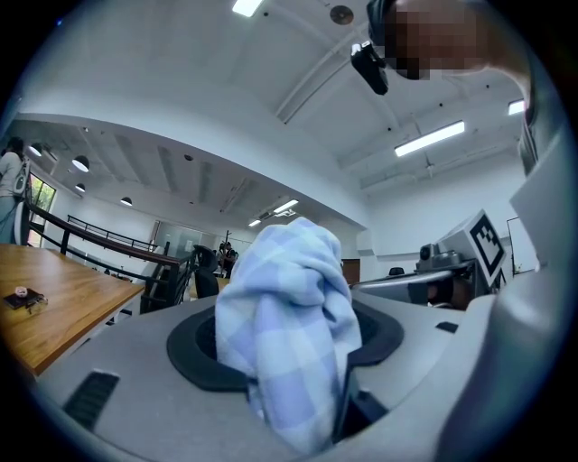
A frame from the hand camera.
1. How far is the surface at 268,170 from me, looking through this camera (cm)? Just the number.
164.9
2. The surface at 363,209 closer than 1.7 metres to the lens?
No
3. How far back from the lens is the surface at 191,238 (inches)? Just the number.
201.6
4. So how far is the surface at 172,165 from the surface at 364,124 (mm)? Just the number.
5093
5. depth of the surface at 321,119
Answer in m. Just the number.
1.938
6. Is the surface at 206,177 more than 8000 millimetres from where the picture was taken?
No
